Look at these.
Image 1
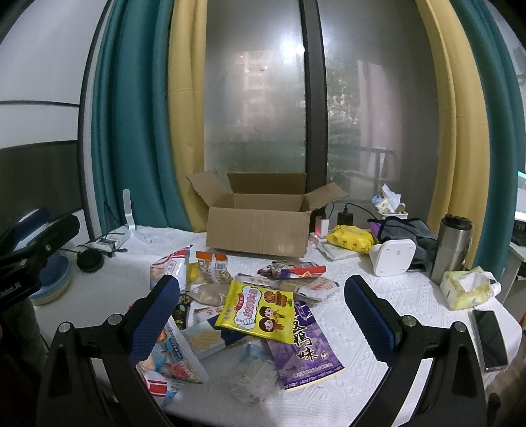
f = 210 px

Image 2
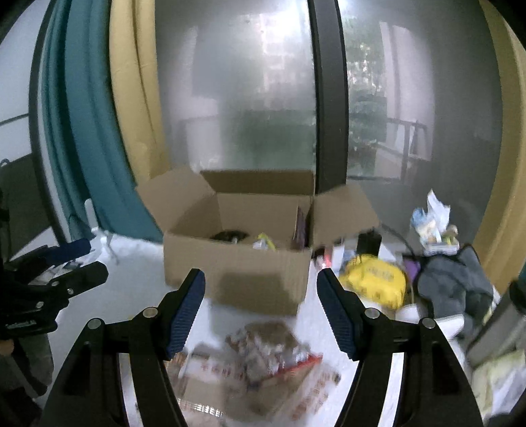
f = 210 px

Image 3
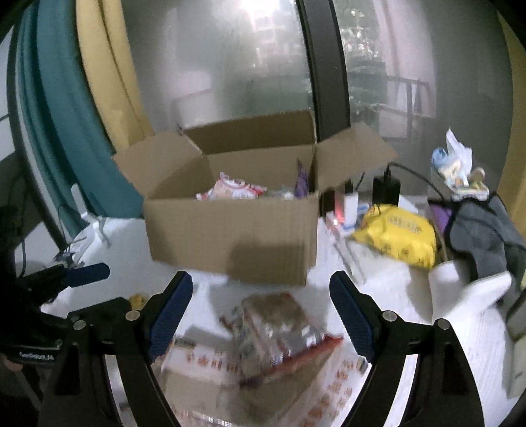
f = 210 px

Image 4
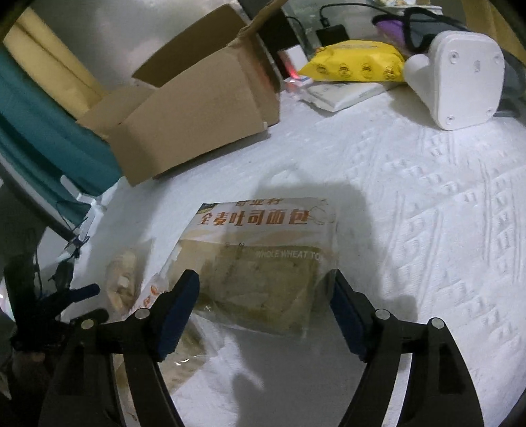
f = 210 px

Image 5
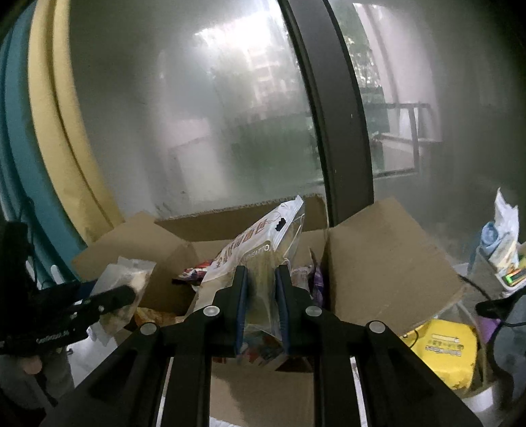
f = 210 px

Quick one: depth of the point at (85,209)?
Approx. 0.249 meters.

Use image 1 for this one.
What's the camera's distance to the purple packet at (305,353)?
Approx. 0.225 meters.

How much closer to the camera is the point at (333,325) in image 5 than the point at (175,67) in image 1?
0.415 meters.

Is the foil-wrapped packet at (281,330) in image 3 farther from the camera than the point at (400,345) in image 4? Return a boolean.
True

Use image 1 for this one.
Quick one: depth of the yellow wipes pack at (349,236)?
Approx. 0.535 meters.

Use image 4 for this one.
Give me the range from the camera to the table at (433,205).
Approx. 0.107 meters.

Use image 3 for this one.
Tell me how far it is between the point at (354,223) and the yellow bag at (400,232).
Approx. 0.095 meters.

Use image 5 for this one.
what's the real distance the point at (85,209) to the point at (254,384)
Approx. 0.340 meters.

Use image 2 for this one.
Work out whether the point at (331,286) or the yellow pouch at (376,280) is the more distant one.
The yellow pouch at (376,280).

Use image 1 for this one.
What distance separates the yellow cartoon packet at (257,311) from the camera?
Approx. 0.268 meters.

